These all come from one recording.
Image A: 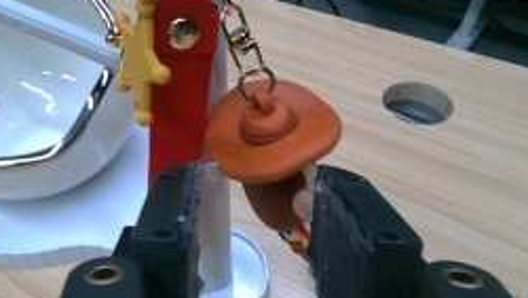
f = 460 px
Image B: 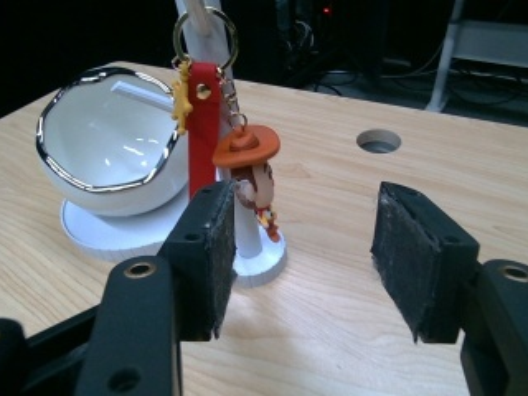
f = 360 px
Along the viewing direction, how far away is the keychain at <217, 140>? 7.6 inches.
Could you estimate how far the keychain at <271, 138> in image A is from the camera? 4.0 inches.
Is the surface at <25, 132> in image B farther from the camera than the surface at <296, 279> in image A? Yes.
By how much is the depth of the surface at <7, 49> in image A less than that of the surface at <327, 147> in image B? 5.3 inches.
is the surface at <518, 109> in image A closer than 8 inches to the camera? No.
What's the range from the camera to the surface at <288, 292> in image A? 9.4 inches.
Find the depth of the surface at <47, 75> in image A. 11.5 inches.
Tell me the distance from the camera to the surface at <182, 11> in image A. 3.8 inches.
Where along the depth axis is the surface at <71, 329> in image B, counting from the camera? 2.6 inches.
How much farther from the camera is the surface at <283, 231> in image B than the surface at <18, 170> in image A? 4.3 inches.
